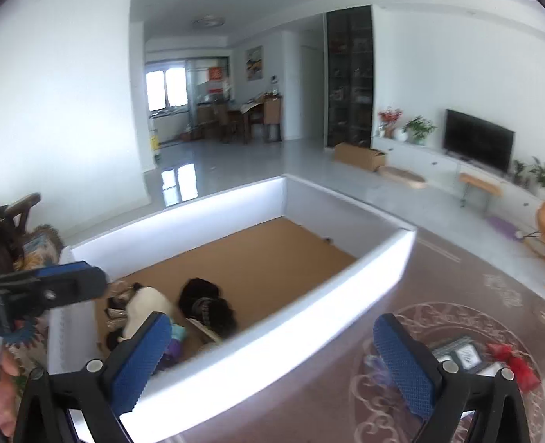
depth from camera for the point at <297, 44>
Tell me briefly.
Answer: The point at <297, 44> sits about 3.61 meters away.
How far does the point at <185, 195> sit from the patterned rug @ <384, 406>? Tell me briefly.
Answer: 2.28 meters
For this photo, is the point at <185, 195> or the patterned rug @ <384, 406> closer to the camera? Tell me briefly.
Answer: The patterned rug @ <384, 406>, it seems.
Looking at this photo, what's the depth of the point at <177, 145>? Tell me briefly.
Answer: About 4.69 meters from the camera.
